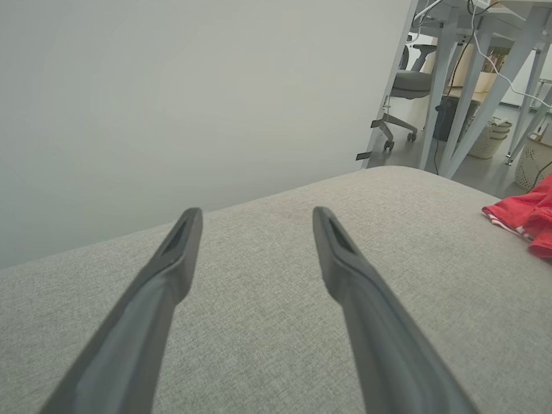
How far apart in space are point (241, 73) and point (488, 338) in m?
0.475

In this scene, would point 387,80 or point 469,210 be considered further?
point 387,80

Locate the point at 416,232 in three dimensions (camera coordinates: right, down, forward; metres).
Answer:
(0.165, 0.029, 0.351)

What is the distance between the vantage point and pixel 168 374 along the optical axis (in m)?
0.160

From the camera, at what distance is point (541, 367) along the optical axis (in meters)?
0.210

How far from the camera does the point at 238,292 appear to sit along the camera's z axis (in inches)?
8.81

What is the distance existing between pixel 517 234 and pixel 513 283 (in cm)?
13.3

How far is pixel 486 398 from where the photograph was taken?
183 millimetres

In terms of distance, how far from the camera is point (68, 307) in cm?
18.7

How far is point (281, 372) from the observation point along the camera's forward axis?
0.174m

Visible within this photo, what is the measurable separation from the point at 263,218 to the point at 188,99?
0.253m

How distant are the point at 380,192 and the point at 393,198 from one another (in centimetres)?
2.5

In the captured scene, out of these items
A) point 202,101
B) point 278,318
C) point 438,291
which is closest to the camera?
point 278,318

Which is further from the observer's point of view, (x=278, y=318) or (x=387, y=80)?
(x=387, y=80)

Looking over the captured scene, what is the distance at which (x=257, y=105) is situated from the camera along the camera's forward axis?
53.1 centimetres

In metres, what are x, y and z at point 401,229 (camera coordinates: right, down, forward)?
(0.148, 0.026, 0.353)

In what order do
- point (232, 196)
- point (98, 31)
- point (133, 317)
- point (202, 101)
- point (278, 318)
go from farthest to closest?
point (232, 196)
point (202, 101)
point (98, 31)
point (278, 318)
point (133, 317)

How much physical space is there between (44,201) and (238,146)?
342 mm

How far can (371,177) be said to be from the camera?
518 mm

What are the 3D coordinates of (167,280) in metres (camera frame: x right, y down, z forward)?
(-0.029, 0.020, 0.072)

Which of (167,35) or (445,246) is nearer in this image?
(445,246)

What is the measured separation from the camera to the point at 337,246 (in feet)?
0.293

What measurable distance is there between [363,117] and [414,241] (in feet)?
1.672
